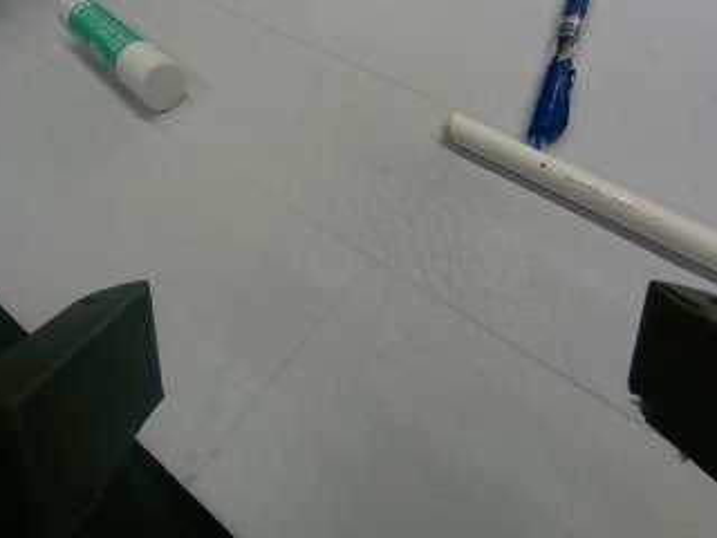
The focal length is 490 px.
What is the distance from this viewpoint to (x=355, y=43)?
10.63 inches

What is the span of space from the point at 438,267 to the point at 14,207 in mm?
203

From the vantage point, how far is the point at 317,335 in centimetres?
18.9

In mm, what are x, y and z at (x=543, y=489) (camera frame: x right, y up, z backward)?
(60, -72, -159)

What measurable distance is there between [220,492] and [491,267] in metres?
0.131

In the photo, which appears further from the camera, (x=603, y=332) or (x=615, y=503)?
(x=603, y=332)

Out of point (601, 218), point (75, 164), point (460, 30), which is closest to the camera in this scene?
point (601, 218)

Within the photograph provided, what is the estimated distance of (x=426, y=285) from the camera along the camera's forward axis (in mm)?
196

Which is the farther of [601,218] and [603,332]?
[601,218]

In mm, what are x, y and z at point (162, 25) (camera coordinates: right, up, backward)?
(-119, 147, -291)

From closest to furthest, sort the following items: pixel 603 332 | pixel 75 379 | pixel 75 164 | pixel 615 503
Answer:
pixel 75 379 < pixel 615 503 < pixel 603 332 < pixel 75 164

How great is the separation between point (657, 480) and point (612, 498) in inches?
0.64

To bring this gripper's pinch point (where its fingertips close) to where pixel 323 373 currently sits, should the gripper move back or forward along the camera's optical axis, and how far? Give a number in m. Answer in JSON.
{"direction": "forward", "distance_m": 0.070}

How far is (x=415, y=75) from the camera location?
25.4cm

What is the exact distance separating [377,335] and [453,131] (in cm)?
10.2

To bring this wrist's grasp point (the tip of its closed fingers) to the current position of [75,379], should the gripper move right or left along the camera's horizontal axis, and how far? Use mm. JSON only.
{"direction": "left", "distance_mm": 44}

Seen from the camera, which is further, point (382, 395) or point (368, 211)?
point (368, 211)

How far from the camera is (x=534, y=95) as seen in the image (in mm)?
242

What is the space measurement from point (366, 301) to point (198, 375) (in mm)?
71

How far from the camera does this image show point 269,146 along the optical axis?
0.779 ft

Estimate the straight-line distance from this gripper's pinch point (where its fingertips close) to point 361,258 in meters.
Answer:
0.092

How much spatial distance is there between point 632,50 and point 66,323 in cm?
28.6

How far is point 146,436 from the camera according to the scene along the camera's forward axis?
17.5 cm

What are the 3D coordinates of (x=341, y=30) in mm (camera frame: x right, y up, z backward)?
(-10, 136, -277)

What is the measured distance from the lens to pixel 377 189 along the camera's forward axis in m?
0.221

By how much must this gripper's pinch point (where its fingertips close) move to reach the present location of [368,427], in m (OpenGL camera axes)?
(-0.003, -0.049, -0.059)

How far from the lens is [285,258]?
207 mm
